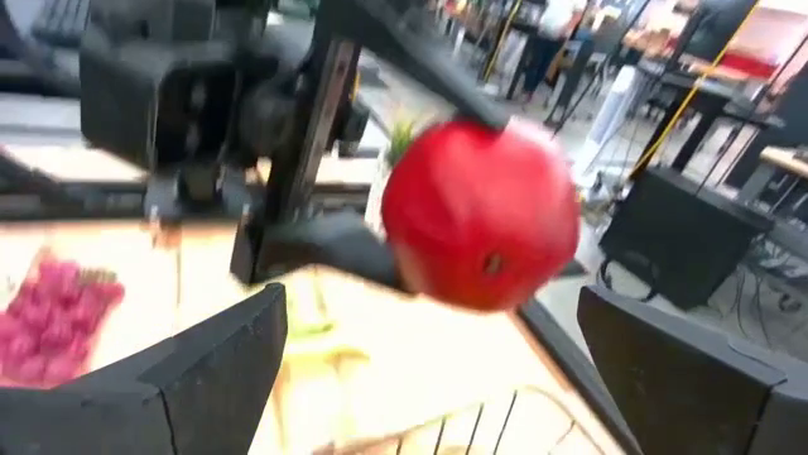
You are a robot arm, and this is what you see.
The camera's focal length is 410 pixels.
Question: how far left or right do the fingers have to go to be in line with the held apple seen at (x=480, y=228)
Answer: right 1.7 cm

Question: How far ahead, along the approach direction, is the held apple seen at (x=480, y=228) from the gripper fingers?
1. 5.6 cm
2. 13.4 cm
3. 8.7 cm
4. 3.6 cm
Answer: 4

Question: How far is the held apple seen at (x=480, y=228) displaced vertically from the end effector's aim, in the end effector frame?
Answer: up 0.7 cm

